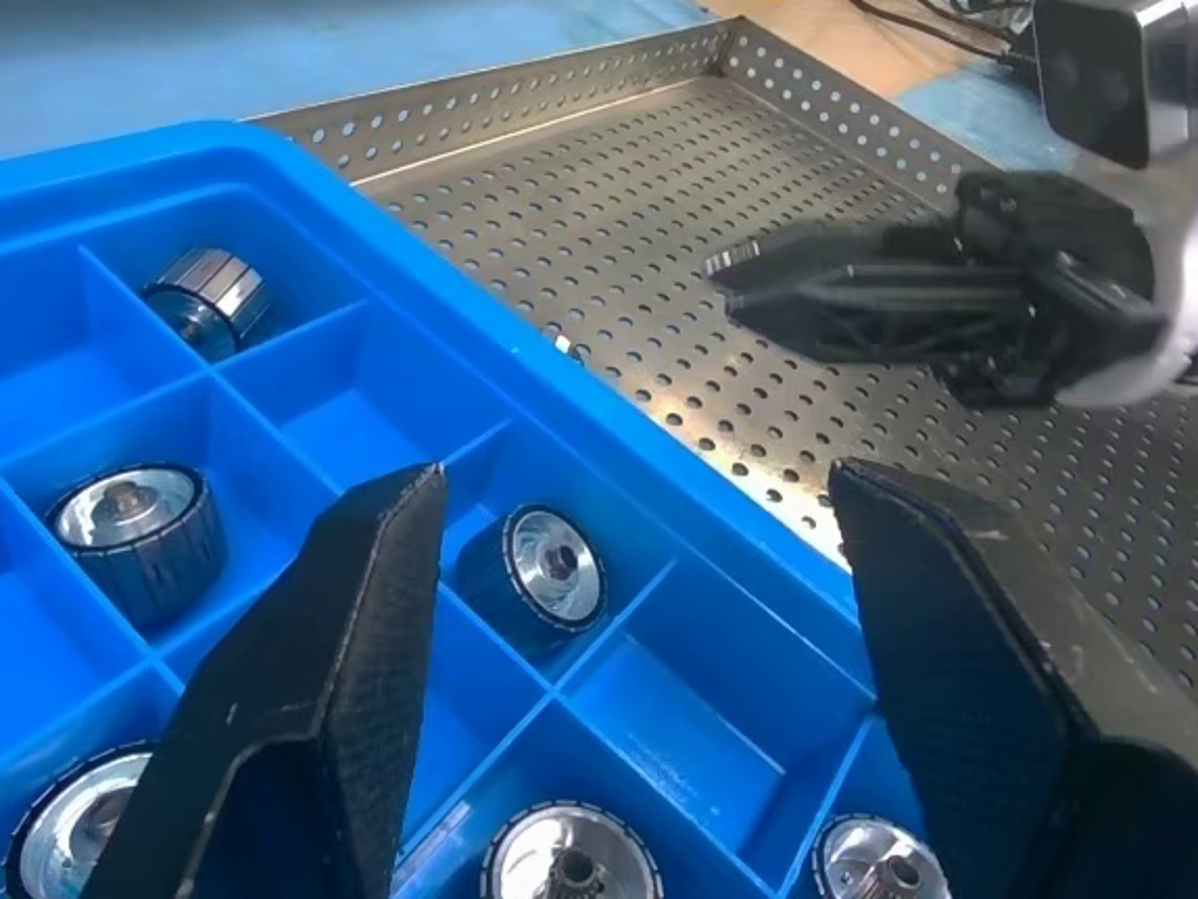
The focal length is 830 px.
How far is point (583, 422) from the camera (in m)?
0.210
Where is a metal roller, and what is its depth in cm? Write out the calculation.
Position in the image: (142, 530)
Endpoints: (102, 476), (202, 591)
Apparent span = sqrt((202 - 102)^2 + (591 - 476)^2) = 152 px
True span: about 3.5 cm
Distance from the camera = focal length * true span / apparent span = 830 * 3.5 / 152 = 19.1 cm
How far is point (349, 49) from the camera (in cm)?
44.0
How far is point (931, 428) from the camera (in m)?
0.342
